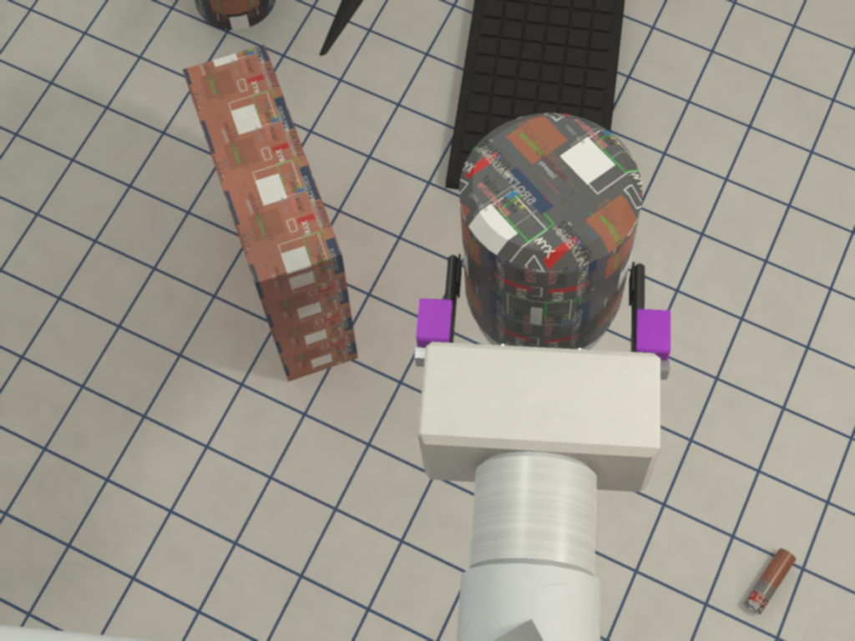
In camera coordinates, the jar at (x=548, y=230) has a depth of 52.0 centimeters.
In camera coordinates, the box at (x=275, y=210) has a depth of 78.0 centimeters.
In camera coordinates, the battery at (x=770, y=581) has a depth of 88.8 centimeters.
